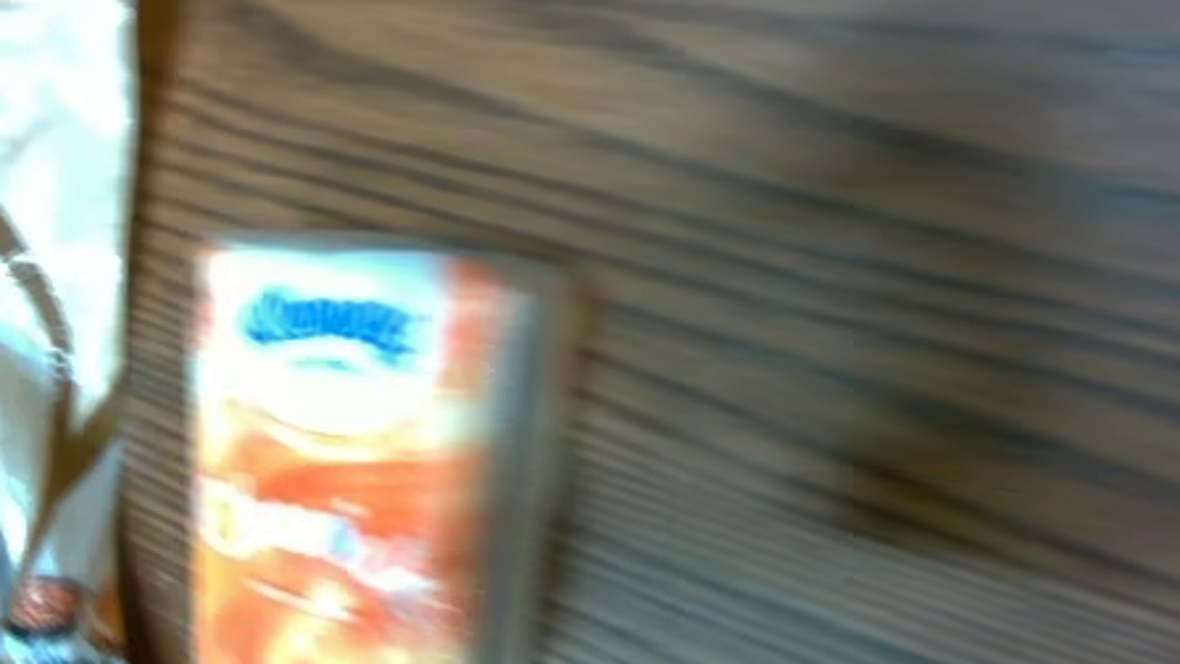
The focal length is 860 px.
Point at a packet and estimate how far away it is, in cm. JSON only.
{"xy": [377, 343], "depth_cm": 11.1}
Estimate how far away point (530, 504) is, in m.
0.137
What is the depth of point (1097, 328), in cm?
10.0
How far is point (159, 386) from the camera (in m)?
0.165
